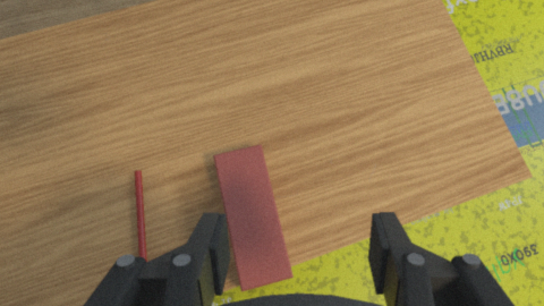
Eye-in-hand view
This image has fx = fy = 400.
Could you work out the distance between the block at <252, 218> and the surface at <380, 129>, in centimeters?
About 12.0cm.
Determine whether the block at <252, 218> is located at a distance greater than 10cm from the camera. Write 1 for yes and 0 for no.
1
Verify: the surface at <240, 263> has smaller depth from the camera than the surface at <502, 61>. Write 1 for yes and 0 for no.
1
